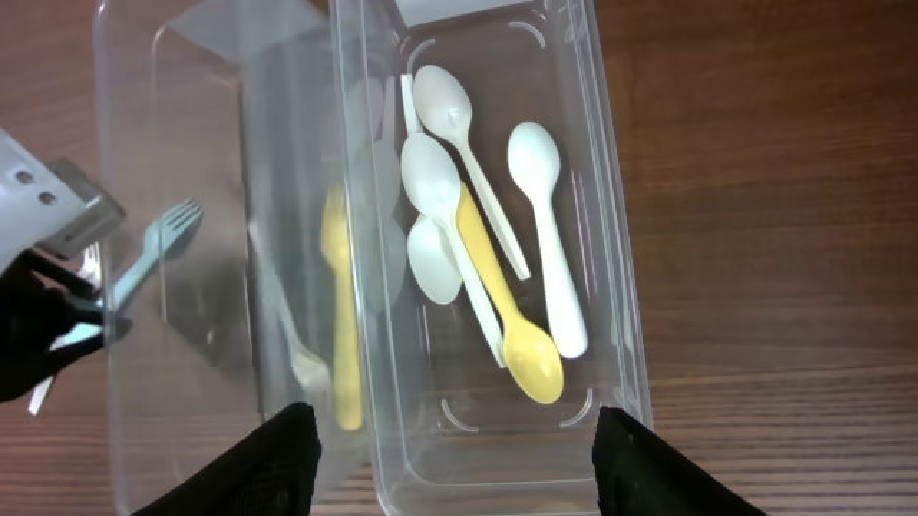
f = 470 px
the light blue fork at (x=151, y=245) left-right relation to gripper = Left.
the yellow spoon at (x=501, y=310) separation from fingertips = 211mm.
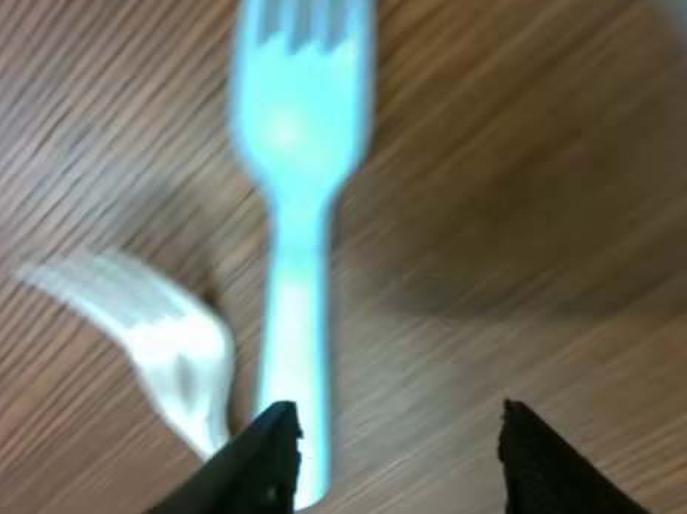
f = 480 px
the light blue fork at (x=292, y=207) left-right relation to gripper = Left.
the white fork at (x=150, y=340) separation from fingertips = 73mm.
